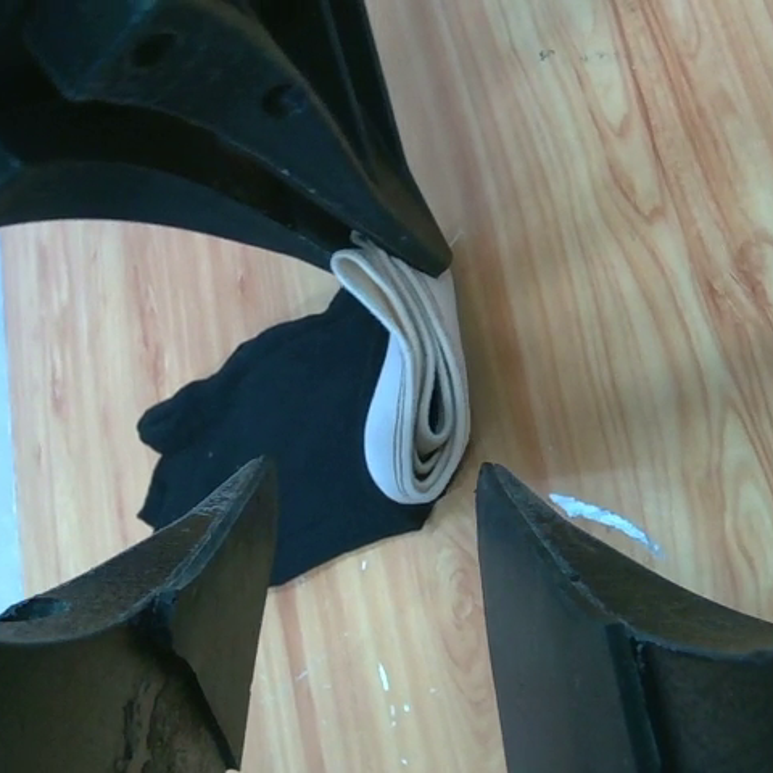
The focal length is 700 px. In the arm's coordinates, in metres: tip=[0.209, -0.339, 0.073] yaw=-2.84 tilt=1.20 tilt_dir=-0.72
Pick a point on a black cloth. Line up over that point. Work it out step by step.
Black cloth: pixel (279, 406)
Where the gripper would land: (556, 464)
Error right in the picture ≈ -0.116 m
Error up in the picture ≈ 0.015 m
Picture right, in the arm's axes = (cos(yaw), sin(yaw)) = (cos(-2.84), sin(-2.84)) = (-0.955, -0.297)
Picture up, in the arm's axes = (-sin(yaw), cos(yaw)) = (0.297, -0.955)
Move = error right * picture right + error up * picture up = -0.116 * (-0.955, -0.297) + 0.015 * (0.297, -0.955) = (0.115, 0.020) m
Target = tip + move = (0.209, -0.339) + (0.115, 0.020) = (0.324, -0.319) m
Length of the move = sqrt(0.115^2 + 0.020^2) = 0.117 m
Lined up to begin with (within 0.02 m)? 0.117 >= 0.02, so no
